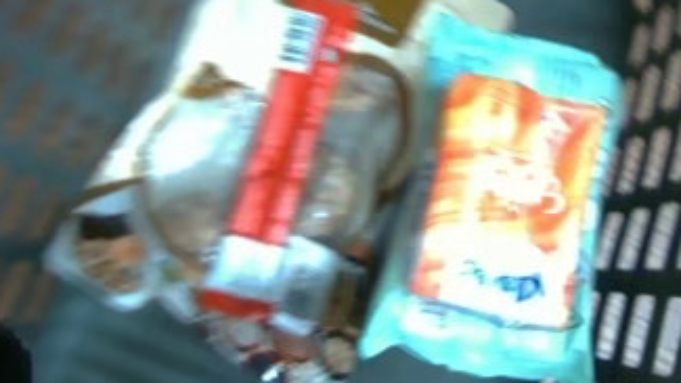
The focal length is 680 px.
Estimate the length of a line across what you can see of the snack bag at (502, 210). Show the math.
True span ≈ 12.4 cm
Opposite edges: (474, 374), (533, 40)
Span in pixels = √((533 − 474)² + (374 − 40)²) = 339 px
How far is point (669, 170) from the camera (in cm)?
27.3
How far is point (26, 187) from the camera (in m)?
0.276
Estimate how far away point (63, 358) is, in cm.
32.8
